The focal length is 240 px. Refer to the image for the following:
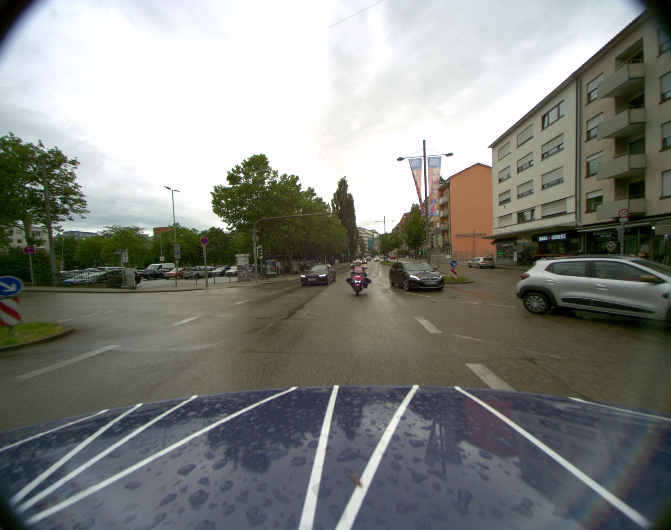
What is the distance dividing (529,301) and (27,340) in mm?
12220

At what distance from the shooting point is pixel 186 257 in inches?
3077

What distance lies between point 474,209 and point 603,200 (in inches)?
1259

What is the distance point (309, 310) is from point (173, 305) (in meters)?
6.44

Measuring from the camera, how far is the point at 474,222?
158 ft

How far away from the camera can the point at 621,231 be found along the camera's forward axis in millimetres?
17007

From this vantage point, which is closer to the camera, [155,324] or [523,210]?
[155,324]

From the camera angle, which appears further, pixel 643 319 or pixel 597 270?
pixel 597 270

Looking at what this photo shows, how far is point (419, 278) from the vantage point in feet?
36.4

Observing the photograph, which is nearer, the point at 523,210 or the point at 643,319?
the point at 643,319

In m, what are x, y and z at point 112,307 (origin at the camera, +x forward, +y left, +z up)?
(10.28, 9.78, -1.74)

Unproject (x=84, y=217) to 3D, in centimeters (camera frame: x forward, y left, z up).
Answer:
(2232, 2391, 472)

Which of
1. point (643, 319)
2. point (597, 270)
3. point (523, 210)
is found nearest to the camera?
point (643, 319)

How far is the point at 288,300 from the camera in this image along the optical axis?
10.9 meters

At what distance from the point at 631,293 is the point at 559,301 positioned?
1154 millimetres

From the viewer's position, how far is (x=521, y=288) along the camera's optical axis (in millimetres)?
6442

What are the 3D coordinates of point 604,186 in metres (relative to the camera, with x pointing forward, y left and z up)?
(17.81, -20.21, 6.15)

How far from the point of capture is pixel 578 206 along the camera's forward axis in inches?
785

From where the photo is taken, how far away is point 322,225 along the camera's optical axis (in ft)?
125

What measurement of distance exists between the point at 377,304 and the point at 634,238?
25.6 meters

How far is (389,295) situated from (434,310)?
3.46 metres

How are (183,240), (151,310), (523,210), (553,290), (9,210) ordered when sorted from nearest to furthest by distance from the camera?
(553,290) → (151,310) → (9,210) → (523,210) → (183,240)

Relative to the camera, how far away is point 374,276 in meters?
23.0
